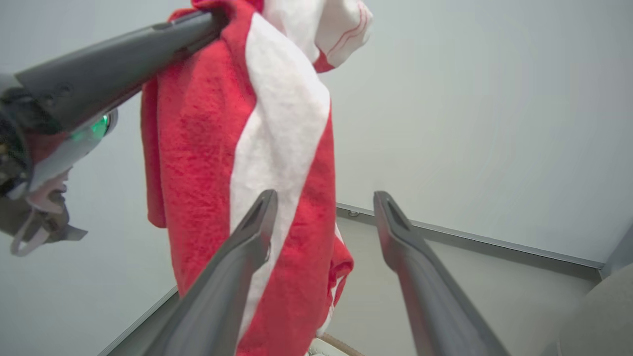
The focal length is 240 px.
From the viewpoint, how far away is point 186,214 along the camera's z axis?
0.115 m

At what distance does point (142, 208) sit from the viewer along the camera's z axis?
507 mm

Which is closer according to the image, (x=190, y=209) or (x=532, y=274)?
(x=190, y=209)

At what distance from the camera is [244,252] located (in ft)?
0.252

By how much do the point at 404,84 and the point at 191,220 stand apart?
0.550 m

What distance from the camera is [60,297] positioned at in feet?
1.334

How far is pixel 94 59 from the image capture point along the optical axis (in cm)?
8.4

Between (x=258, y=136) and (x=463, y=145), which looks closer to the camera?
(x=258, y=136)

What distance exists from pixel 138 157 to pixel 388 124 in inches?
22.13

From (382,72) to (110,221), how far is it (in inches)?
25.54

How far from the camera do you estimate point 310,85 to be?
0.097 m

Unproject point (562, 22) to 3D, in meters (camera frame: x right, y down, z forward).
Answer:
(0.406, -0.253, 0.375)

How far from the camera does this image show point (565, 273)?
592mm

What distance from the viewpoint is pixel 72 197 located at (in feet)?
1.326

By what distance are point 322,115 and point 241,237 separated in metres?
0.056

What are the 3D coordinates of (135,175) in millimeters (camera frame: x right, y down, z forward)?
(-366, -1, 485)

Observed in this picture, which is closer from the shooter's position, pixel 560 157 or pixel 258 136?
pixel 258 136
